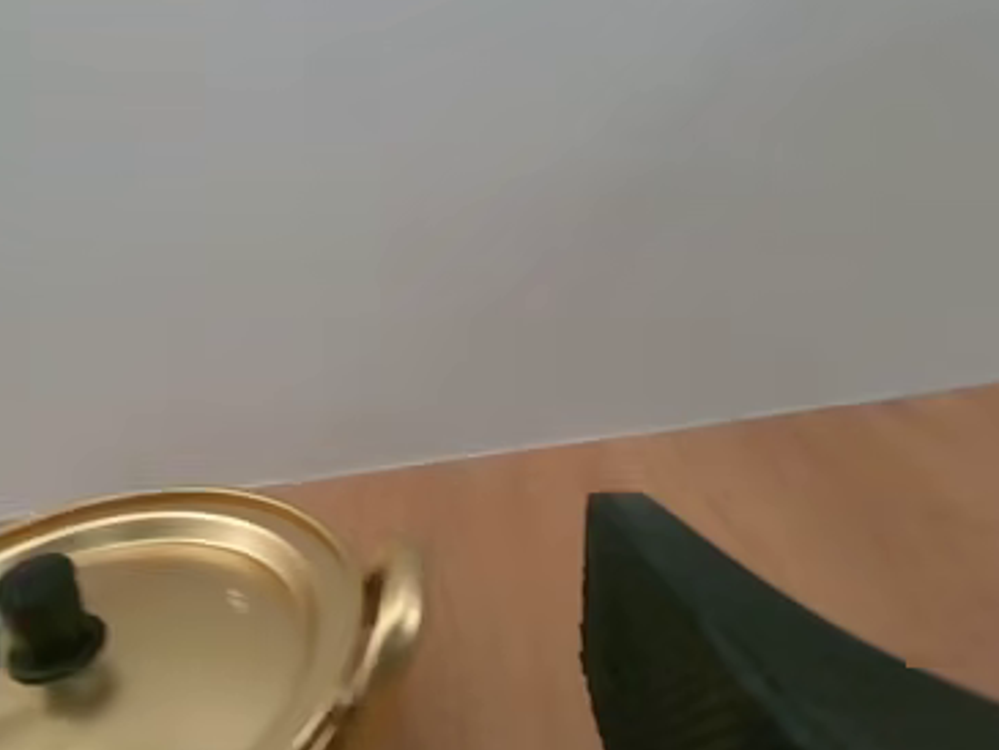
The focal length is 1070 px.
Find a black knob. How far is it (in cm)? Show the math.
Pixel: (45, 614)
Opposite edges: (13, 564), (70, 677)
Size in the image = √((70 - 13)² + (677 - 564)²) = 127 px
Actual size ≈ 3.3 cm
Distance from the camera = focal length · actual size / size in the image = 1070 · 3.3 / 127 = 27.8 cm
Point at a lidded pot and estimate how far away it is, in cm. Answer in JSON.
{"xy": [179, 685], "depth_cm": 27.5}
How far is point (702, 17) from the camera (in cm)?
43.1
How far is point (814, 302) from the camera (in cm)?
47.8
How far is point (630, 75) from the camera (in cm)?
44.0
